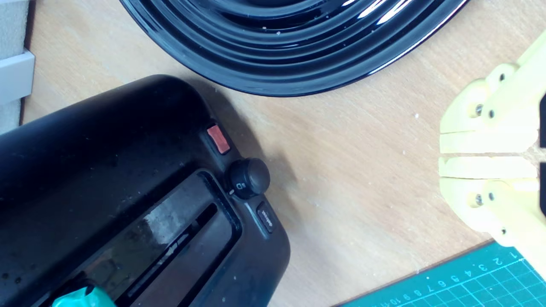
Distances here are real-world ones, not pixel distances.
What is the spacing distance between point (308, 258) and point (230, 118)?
19.1 centimetres

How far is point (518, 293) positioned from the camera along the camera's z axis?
0.912 ft

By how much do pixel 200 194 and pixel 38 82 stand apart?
15.23 inches

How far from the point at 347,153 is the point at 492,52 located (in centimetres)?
13.2

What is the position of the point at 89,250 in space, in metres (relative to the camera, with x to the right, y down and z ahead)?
(-0.098, 0.050, 0.179)

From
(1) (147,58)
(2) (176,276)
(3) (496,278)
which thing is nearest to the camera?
(2) (176,276)

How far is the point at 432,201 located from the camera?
28.4cm

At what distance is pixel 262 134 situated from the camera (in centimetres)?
33.2

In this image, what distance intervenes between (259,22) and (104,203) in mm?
185

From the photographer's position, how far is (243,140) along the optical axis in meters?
0.348

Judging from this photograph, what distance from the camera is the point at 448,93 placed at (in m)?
0.242

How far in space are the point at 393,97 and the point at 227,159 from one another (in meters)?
0.152

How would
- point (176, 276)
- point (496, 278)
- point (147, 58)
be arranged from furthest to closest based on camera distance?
point (147, 58), point (496, 278), point (176, 276)

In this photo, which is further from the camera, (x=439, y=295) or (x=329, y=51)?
(x=439, y=295)

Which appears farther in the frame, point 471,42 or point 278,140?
point 278,140

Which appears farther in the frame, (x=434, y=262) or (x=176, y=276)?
(x=434, y=262)

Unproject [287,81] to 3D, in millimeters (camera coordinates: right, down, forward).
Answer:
(19, -68, 269)

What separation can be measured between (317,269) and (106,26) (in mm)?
378

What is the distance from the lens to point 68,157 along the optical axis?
0.193m

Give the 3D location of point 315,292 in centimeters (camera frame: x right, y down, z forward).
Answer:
(6.4, 16.6, 40.2)

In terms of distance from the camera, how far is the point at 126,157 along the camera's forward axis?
0.220m

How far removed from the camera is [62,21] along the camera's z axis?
39.6 cm

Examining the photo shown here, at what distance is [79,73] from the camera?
0.424 meters
